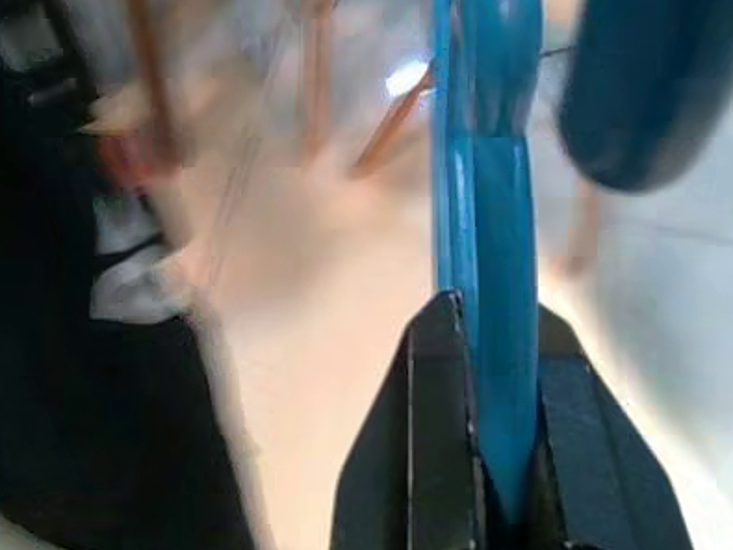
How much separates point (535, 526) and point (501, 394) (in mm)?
12

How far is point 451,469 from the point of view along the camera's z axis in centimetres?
6.9

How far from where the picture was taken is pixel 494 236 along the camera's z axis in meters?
0.075

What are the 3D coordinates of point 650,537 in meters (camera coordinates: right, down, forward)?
(0.025, 0.023, 0.065)

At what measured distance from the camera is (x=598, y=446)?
0.071m

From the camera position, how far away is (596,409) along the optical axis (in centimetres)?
7.6

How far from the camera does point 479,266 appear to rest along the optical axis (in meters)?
0.075

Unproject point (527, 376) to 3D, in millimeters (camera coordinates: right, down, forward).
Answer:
(16, 10, 73)

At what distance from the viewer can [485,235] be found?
7.5 centimetres

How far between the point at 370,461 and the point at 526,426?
15 millimetres

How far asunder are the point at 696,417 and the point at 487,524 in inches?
38.72

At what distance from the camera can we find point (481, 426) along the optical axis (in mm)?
73

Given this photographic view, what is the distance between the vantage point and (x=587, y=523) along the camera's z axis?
0.065m

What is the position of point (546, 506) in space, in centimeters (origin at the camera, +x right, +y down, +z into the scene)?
(1.6, 2.1, 6.8)

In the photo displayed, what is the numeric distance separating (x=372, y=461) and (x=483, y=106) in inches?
1.43

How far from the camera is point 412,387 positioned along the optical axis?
0.077 metres
